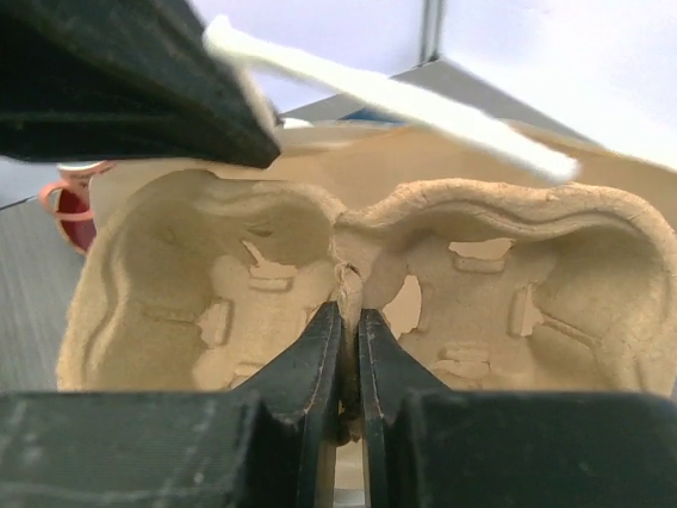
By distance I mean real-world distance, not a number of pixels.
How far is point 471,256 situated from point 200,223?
3.77 inches

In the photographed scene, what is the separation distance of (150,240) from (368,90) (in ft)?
0.31

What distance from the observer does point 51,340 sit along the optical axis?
0.42 meters

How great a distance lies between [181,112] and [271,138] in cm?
3.2

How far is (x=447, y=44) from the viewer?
811mm

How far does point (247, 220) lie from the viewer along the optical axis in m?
0.16

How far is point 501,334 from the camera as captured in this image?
16.9cm

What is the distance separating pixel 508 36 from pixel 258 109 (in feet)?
2.22

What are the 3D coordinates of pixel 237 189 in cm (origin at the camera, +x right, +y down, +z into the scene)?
(-3.4, -2.2, 15.8)

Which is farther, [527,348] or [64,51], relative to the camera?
[527,348]

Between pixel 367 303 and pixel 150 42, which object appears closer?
pixel 150 42

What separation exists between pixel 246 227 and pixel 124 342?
5.9 cm

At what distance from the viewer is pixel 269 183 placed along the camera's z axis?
0.509 ft

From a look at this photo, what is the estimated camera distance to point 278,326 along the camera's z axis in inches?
7.12

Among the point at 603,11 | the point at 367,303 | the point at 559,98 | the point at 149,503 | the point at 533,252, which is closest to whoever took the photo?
the point at 149,503

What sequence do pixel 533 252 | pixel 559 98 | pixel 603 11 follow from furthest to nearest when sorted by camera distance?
1. pixel 559 98
2. pixel 603 11
3. pixel 533 252

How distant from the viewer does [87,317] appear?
15.9cm

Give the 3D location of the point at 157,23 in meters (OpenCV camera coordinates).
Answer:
(-0.043, -0.055, 0.114)

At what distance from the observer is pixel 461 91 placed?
709 millimetres

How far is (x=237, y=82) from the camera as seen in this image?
5.44 inches

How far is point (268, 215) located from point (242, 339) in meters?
0.06

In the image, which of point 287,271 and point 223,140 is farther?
point 287,271

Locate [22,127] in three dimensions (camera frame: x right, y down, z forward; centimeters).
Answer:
(-8.6, -3.4, 12.9)
